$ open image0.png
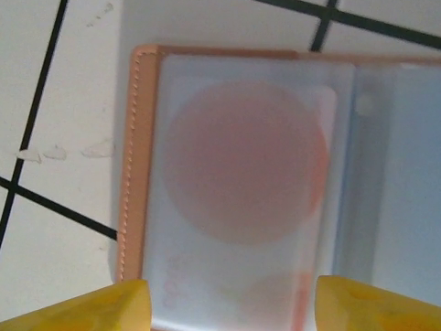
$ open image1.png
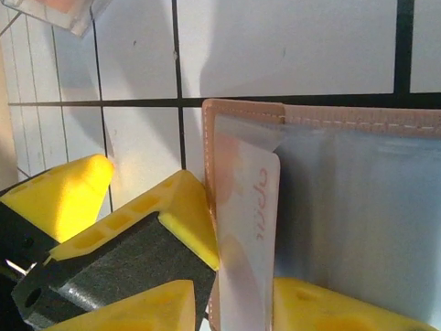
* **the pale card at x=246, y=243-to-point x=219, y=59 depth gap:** 0.026 m.
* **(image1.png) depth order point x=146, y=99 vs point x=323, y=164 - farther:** Point x=146, y=99.
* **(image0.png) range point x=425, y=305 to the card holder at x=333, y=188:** 0.046 m.
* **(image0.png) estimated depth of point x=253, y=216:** 0.118 m.
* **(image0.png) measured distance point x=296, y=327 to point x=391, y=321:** 0.054 m.
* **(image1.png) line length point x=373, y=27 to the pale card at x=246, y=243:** 0.068 m.
